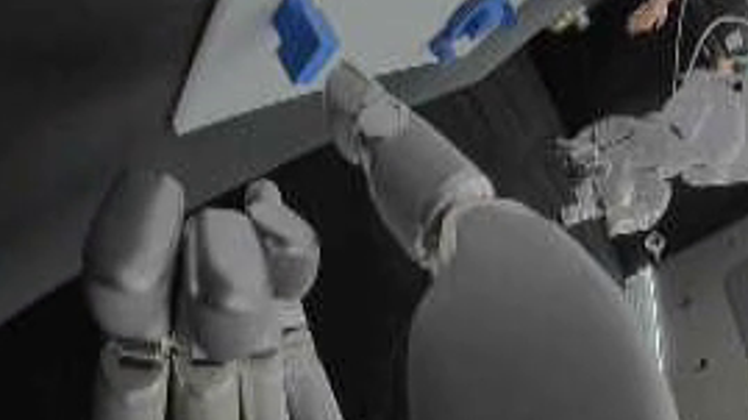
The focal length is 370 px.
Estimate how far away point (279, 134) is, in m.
0.295
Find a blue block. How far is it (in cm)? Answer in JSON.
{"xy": [310, 40], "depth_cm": 12.9}
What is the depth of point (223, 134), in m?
0.224
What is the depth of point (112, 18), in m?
0.093
